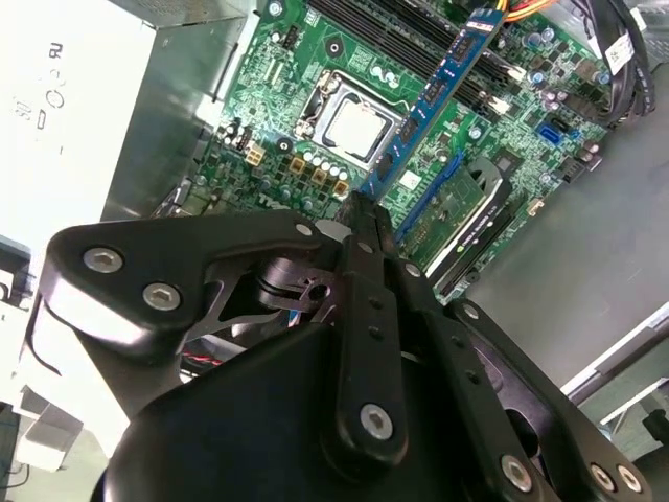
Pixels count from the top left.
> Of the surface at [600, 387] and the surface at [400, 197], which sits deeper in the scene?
the surface at [400, 197]
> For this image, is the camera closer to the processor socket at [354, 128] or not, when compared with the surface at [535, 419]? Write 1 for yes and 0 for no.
0
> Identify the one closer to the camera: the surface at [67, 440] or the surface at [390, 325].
the surface at [390, 325]
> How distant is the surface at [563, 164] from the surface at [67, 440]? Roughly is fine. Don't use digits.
sixteen inches
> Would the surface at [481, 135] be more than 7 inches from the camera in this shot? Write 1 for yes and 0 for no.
1
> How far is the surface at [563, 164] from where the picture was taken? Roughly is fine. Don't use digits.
twelve inches
